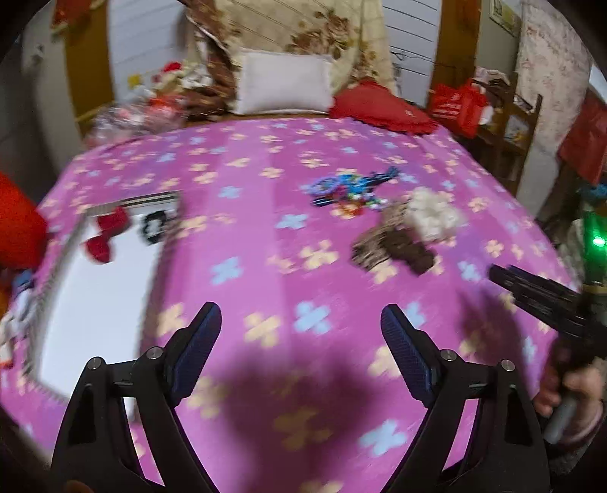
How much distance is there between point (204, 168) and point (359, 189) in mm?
316

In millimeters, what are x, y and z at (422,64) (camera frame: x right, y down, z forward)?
(706, -1069, 900)

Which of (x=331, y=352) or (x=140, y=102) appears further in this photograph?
(x=140, y=102)

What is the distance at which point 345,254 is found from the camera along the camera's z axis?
30.3cm

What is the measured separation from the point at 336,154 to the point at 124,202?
1.481 feet

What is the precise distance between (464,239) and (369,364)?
0.288 m

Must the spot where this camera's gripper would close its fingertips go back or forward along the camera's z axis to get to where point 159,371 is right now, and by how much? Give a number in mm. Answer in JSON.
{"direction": "back", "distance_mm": 67}

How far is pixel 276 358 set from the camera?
21.1cm

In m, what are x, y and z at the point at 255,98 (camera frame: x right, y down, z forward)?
(-0.180, -0.605, 0.790)

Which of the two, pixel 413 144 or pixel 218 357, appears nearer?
pixel 218 357

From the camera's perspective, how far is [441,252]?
31.4 cm

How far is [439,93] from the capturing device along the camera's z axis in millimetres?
1003

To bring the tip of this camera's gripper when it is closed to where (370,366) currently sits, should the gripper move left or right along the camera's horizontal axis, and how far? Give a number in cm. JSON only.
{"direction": "right", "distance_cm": 7.0}

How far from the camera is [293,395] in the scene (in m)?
0.186

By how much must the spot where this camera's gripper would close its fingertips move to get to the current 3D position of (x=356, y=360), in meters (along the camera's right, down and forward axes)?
(0.056, 0.078, 0.080)

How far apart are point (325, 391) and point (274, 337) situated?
7.5 centimetres

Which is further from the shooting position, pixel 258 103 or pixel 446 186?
pixel 258 103

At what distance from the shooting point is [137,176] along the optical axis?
43.4cm

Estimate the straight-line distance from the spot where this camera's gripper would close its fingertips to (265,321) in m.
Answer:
0.120

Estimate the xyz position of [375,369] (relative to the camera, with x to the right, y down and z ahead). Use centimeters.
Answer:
(7.5, 12.1, 20.4)

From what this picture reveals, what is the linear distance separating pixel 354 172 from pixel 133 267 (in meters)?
0.429

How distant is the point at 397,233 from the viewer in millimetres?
307

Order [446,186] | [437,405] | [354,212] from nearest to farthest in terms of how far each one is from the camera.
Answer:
[437,405], [354,212], [446,186]

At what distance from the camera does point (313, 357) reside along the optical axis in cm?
21.3

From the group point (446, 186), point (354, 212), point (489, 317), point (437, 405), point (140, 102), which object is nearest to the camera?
point (437, 405)

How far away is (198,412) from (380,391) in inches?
6.94

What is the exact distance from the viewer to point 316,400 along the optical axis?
18.3 cm
